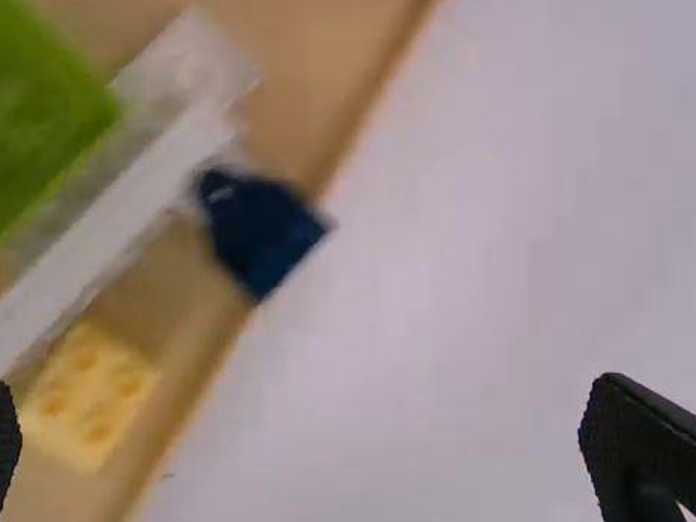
In reality, the pale yellow block is 3 cm wide.
The distance from the camera to the pale yellow block comes out to 19 cm.
